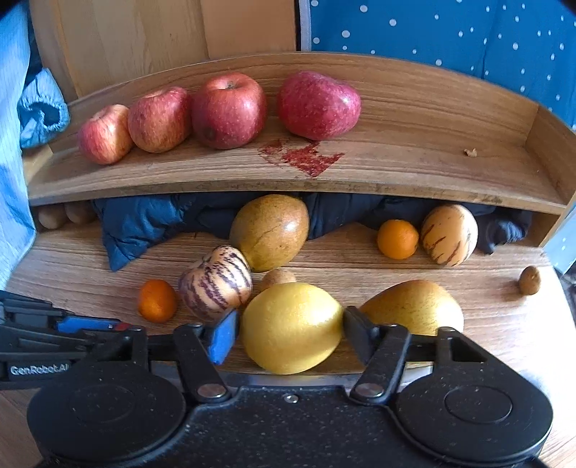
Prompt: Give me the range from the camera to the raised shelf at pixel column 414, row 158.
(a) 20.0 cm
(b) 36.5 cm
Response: (a)

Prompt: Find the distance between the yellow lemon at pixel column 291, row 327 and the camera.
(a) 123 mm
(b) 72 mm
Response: (a)

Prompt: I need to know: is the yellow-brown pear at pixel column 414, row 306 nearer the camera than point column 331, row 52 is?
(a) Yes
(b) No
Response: (a)

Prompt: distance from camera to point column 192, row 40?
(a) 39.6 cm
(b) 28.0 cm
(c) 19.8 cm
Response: (c)

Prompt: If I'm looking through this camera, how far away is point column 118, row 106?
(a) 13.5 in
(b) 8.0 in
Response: (b)

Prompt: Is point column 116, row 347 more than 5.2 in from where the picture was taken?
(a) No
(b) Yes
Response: (a)

